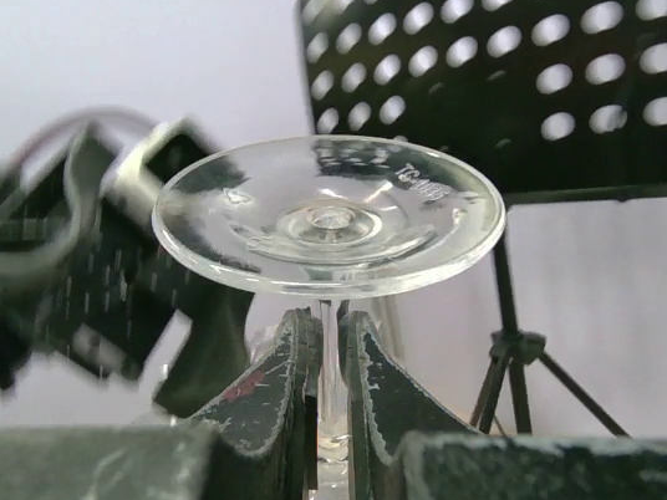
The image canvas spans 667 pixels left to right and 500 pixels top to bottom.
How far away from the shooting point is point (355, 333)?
0.121m

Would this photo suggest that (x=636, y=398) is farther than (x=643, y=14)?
Yes

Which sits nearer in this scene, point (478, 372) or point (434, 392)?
point (478, 372)

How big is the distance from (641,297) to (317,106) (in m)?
0.465

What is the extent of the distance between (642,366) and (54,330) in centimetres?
69.1

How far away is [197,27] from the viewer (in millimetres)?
835

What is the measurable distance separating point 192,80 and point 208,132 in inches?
3.22

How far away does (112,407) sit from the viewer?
790mm

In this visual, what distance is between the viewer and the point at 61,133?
732mm

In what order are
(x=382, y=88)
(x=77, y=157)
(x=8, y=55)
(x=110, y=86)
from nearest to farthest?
(x=77, y=157)
(x=382, y=88)
(x=8, y=55)
(x=110, y=86)

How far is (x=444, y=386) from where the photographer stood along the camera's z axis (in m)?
1.008

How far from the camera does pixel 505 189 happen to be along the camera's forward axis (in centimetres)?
52.4

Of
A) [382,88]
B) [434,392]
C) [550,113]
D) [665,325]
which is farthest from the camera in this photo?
[434,392]

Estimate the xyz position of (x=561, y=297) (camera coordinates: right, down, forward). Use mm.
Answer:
(324, 68, 752)

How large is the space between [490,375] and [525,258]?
0.248 meters

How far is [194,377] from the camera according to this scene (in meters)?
0.249

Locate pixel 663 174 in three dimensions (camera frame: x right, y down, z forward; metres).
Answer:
(0.278, -0.063, 0.442)

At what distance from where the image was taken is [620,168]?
46.0 centimetres

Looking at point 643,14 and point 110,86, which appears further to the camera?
point 110,86

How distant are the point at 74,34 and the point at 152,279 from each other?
60.4cm

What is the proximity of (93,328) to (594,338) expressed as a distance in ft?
2.193

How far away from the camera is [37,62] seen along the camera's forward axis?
714mm

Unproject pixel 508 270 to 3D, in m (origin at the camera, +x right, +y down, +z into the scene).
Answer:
(0.196, 0.023, 0.596)
